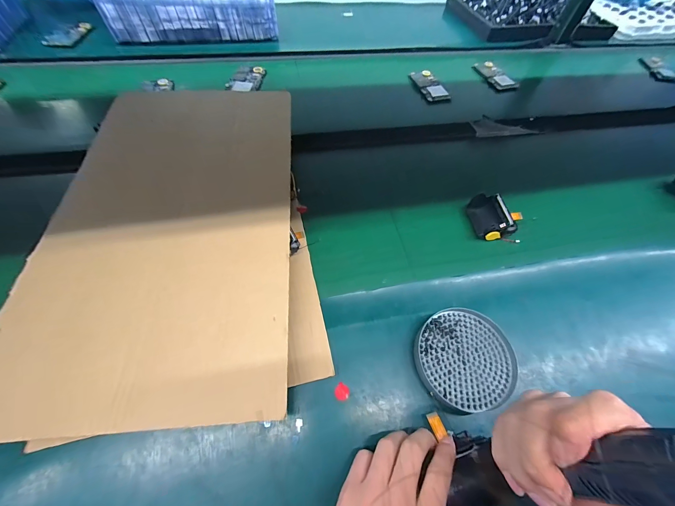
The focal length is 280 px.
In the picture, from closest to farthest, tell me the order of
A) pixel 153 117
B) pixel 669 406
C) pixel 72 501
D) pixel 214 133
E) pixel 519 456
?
pixel 519 456, pixel 72 501, pixel 669 406, pixel 153 117, pixel 214 133

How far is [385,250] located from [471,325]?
15.3 centimetres

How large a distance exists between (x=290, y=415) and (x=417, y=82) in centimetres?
71.2

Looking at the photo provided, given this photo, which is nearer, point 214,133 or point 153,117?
point 153,117

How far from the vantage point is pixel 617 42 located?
2.763 feet

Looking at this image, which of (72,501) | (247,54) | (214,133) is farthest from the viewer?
(247,54)

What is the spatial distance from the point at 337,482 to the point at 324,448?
0.099ft

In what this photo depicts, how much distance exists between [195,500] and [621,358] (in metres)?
0.508

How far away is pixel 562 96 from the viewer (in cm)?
88.3

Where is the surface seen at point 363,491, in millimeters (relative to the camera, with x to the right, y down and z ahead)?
(22, 205, 244)

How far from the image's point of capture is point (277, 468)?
27.9cm

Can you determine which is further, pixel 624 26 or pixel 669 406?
pixel 624 26

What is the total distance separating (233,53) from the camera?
0.673m

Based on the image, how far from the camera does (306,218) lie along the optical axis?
447mm

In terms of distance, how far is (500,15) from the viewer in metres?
0.806

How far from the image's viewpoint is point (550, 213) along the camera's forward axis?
564mm

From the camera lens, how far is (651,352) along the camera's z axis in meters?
0.362

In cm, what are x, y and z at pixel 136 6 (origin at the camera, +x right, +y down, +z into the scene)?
(-42.6, -52.2, 60.2)

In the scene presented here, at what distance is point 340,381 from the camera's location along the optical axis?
0.323 metres

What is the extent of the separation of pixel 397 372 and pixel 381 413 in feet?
0.155

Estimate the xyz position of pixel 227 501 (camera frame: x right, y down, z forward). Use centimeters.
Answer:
(-10.4, 23.6, 26.8)

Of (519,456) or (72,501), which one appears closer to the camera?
(519,456)

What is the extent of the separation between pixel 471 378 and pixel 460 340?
0.043 metres
